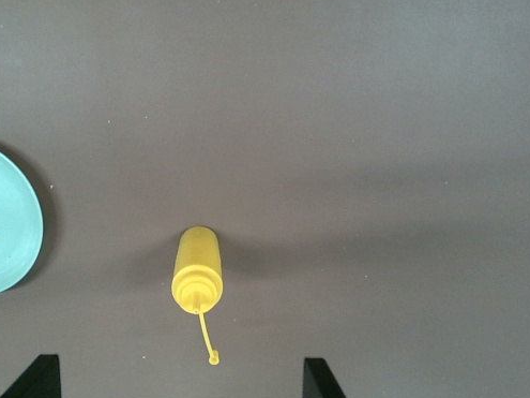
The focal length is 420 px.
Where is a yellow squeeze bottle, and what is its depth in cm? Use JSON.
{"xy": [196, 282], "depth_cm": 37.6}
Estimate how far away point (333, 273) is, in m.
0.53
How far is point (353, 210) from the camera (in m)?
0.51
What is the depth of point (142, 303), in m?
0.54
